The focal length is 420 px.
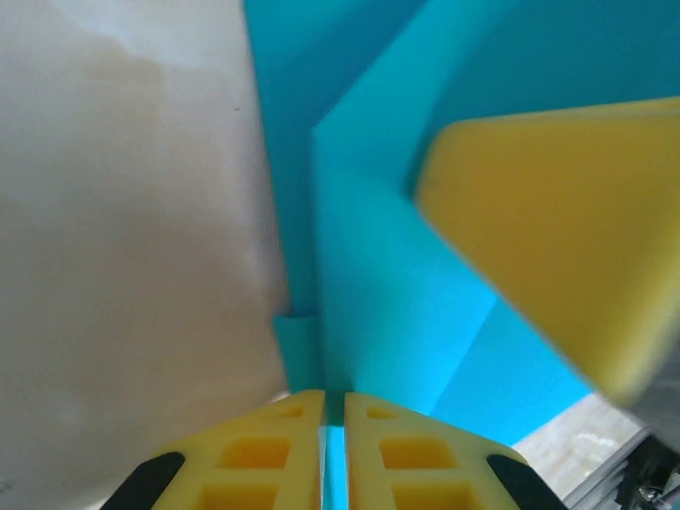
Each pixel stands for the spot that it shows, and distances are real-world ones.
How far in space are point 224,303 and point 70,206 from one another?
0.105 ft

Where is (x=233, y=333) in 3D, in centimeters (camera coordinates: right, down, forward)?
(-2.1, 1.5, 8.7)

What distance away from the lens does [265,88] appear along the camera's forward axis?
7.2 centimetres

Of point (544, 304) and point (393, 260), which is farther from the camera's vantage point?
point (393, 260)

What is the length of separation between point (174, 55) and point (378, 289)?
54 millimetres

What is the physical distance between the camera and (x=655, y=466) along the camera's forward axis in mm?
312

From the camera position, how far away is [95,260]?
0.224 feet

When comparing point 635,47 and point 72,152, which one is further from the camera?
point 635,47

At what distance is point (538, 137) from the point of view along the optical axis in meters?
0.05

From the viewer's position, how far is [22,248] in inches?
2.45

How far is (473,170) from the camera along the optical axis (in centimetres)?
6.3

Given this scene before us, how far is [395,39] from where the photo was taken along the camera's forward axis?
0.07 meters

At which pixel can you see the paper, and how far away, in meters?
(393,276), 0.083 meters

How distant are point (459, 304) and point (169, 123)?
0.230 feet

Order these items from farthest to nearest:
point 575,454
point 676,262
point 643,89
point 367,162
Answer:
1. point 575,454
2. point 643,89
3. point 367,162
4. point 676,262

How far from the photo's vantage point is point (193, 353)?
0.08 metres

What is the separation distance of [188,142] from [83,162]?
1.6 centimetres

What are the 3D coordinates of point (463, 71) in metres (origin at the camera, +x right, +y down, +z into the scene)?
(0.023, -0.033, 0.074)
